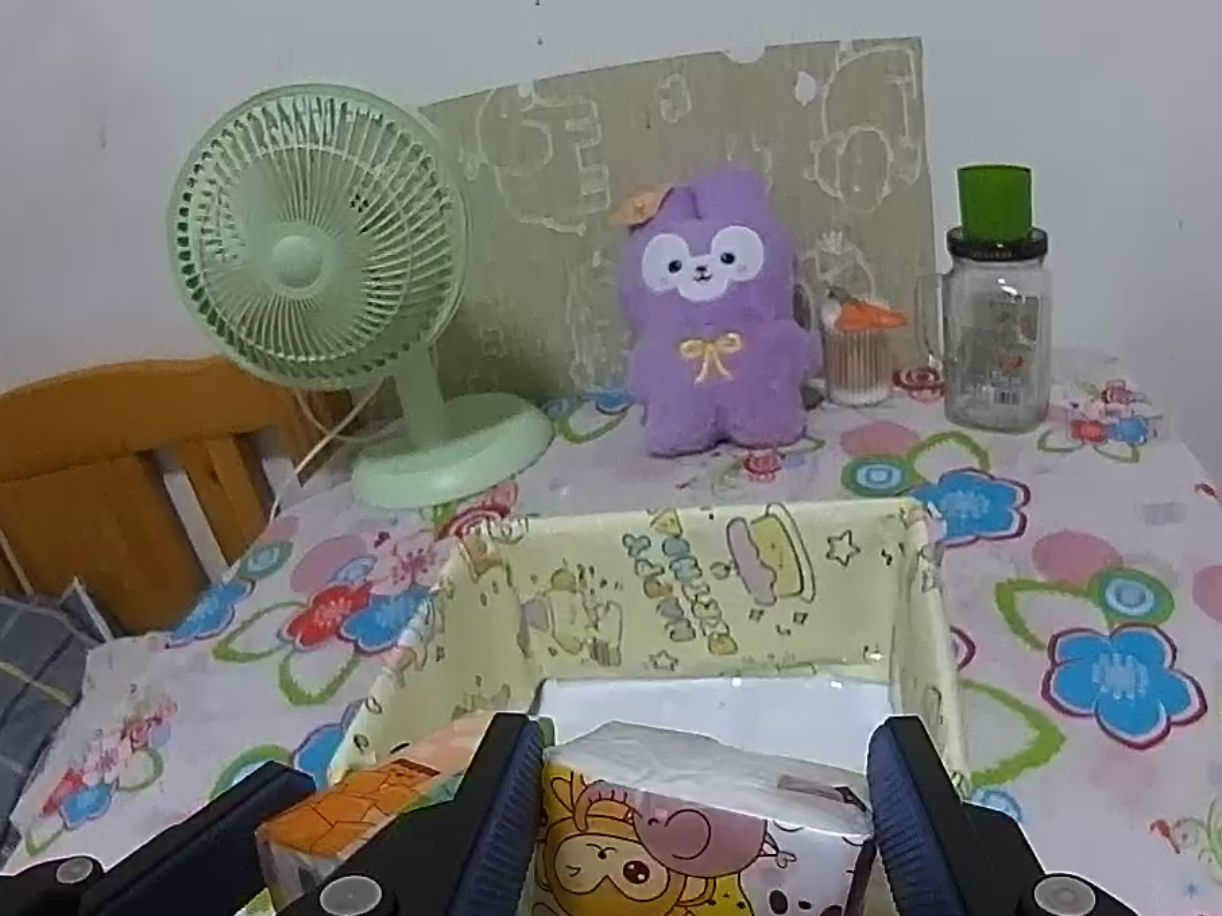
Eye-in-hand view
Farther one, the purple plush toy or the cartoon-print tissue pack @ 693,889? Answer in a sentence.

The purple plush toy is further.

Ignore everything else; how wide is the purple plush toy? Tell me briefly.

Somewhere near 125 mm.

